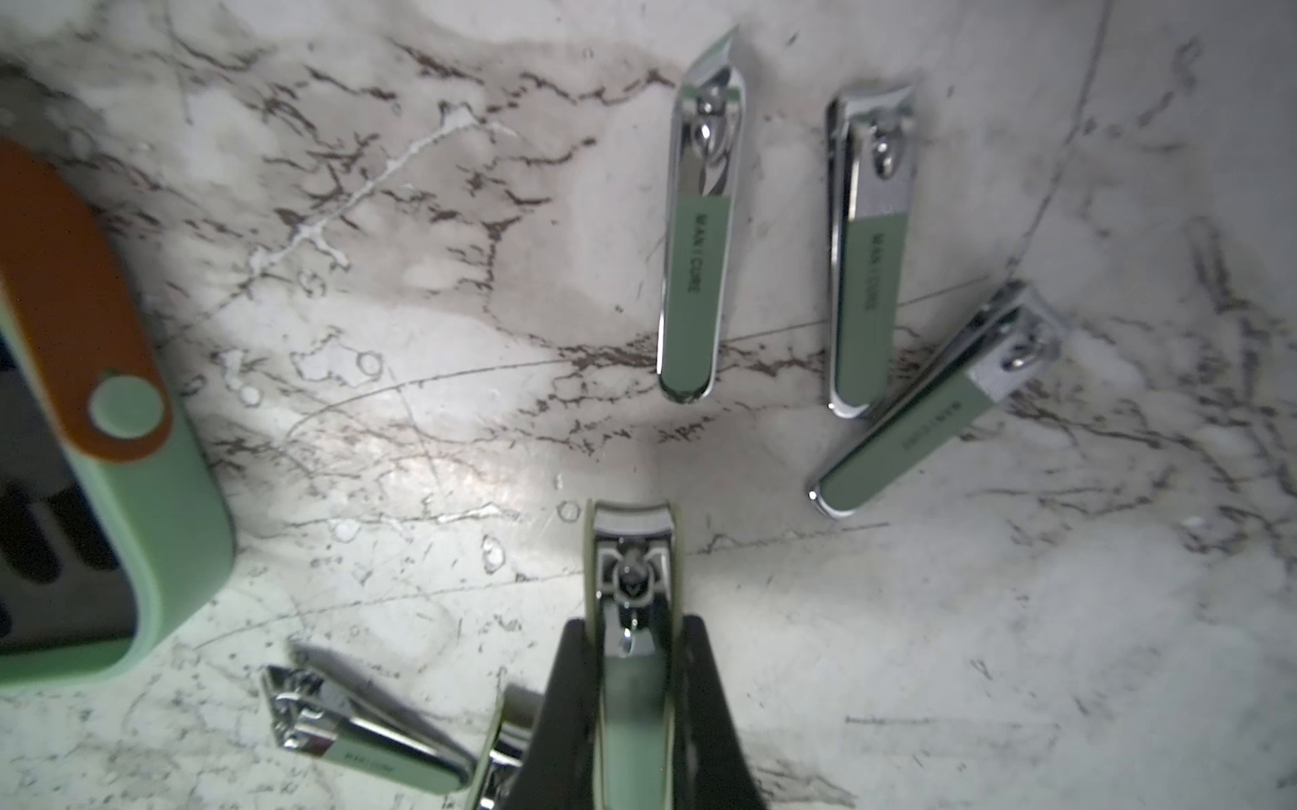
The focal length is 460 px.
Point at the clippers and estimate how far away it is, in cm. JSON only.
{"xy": [692, 246], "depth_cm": 8.4}
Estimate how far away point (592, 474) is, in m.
0.106
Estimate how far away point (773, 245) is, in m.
0.093
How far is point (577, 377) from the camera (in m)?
0.100
